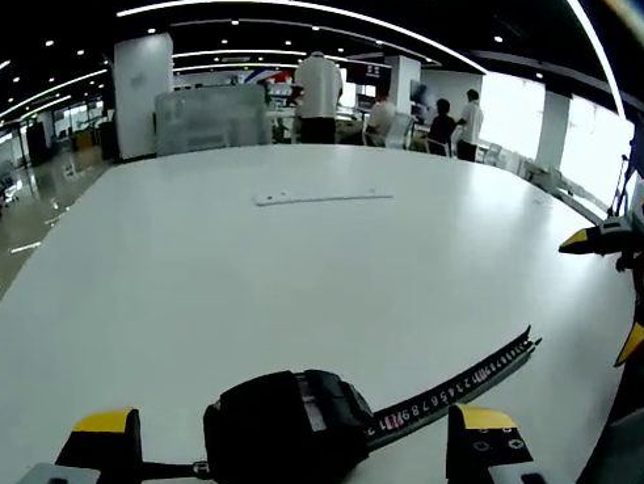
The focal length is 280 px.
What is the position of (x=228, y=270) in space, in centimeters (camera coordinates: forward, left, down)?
(30.3, 10.6, 3.2)

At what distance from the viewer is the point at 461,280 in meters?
0.326

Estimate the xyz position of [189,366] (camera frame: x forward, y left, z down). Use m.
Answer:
(0.190, 0.107, 0.098)

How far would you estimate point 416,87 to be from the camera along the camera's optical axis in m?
5.743

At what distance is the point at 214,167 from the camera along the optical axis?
0.680 metres

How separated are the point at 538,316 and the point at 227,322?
1.224ft

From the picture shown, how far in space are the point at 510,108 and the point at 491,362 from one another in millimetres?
6733

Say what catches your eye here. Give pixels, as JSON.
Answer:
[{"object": "black strap", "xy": [173, 471]}, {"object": "tape measure", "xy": [287, 438]}]

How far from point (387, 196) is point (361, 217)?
13.9cm

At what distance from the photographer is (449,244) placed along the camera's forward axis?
1.329 feet

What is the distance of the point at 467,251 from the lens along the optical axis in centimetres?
39.3

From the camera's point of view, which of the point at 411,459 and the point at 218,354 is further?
the point at 218,354

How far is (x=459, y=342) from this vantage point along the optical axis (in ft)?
0.772

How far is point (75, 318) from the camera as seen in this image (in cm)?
20.6

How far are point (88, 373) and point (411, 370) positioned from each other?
0.933 feet

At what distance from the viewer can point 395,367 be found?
209mm

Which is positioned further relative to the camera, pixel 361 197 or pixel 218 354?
pixel 361 197
